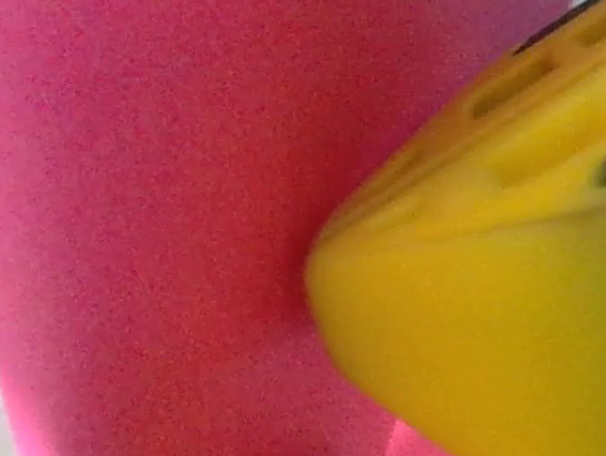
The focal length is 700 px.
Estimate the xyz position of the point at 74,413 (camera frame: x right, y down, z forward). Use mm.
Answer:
(-22, 18, 69)

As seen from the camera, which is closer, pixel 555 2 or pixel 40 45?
pixel 40 45

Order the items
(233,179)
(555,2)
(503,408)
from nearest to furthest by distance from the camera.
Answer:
(503,408), (233,179), (555,2)

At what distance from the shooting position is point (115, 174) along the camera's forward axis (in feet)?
0.23

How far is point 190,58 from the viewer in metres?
0.07

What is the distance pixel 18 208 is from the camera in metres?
0.07

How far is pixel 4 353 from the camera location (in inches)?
2.63

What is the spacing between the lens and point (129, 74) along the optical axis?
0.228 ft

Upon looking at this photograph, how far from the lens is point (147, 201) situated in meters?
0.07

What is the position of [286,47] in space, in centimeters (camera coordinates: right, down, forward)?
(-0.2, -2.0, 8.0)

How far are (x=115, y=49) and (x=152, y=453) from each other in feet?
0.13

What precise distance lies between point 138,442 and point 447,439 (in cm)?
3.2

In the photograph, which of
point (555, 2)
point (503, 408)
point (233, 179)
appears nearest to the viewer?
point (503, 408)

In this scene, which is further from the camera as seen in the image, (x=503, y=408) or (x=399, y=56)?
(x=399, y=56)

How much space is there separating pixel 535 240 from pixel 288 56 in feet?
0.14

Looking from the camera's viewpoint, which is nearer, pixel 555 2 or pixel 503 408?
pixel 503 408

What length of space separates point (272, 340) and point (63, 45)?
3.8cm

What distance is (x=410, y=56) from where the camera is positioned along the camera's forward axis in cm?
9.2

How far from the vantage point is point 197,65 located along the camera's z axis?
0.242ft

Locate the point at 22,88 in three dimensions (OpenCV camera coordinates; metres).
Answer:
(-0.025, -0.012, 0.064)

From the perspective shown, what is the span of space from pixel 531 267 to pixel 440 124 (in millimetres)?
38

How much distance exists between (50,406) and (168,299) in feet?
0.05

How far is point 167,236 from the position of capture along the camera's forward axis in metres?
0.07
